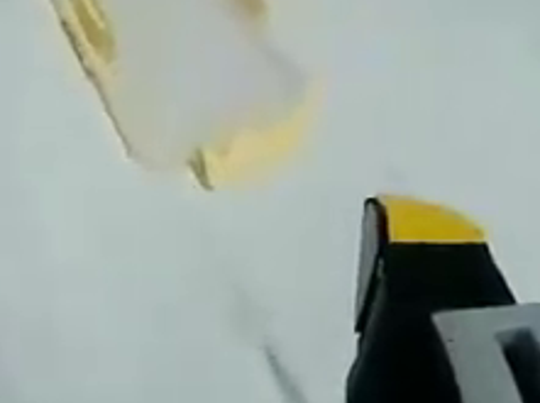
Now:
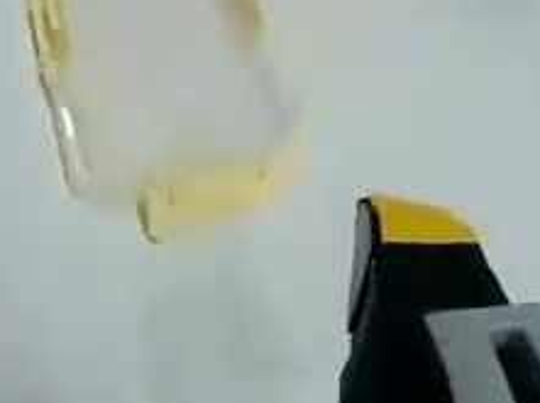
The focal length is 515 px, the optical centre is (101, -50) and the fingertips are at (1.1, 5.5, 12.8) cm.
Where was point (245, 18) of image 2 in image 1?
[250, 6]
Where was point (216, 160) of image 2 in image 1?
[247, 120]
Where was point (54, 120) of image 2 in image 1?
[106, 104]
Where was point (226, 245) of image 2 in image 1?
[269, 185]
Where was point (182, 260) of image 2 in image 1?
[234, 201]
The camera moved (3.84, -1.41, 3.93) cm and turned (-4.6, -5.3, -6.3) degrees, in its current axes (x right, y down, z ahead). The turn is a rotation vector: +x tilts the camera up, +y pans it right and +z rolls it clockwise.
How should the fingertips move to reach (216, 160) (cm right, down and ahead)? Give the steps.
Same point in image 1: (247, 120)
Lens distortion: noticeable, but triangulation still works here
Corrected for the turn = (247, 120) rotated by (4.6, 5.3, 6.3) degrees = (278, 97)
Disparity in y = 97 - 160 = -63 px
Pixels from centre = 97 - (-50) = 147 px
Depth = (focal length * move down - pixels from centre * move ahead) / disparity = (515 * (-1.41) - 147 * 3.93) / (-63) = (-726.15 - 577.71) / (-63) = -1303.86 / (-63) = 20.7 cm
Right of the camera ~ 4.9 cm
Down from the camera ~ 9.1 cm
From the fingertips = (right, down, depth) - fingertips = (4.9, 9.1, 20.7) - (1.1, 5.5, 12.8) = (3.8, 3.6, 7.9) cm
Would the fingertips close on that exact spot? no
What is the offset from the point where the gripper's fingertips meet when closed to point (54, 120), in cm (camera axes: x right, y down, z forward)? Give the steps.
Same point in image 1: (106, 104)
Lens distortion: small
Corrected for the turn = (106, 104) rotated by (4.6, 5.3, 6.3) degrees = (139, 63)
Disparity in x = 139 - 54 = 85 px
Pixels from centre = 139 - 101 = 38 px
Depth = (focal length * move right - pixels from centre * move ahead) / disparity = (515 * 3.84 - 38 * 3.93) / 85 = (1977.6 - 149.34) / 85 = 1828.26 / 85 = 21.5 cm
Right of the camera ~ -2.0 cm
Down from the camera ~ 7.4 cm
From the fingertips = (right, down, depth) - fingertips = (-2.0, 7.4, 21.5) - (1.1, 5.5, 12.8) = (-3.1, 1.9, 8.7) cm
Would the fingertips close on that exact spot? no
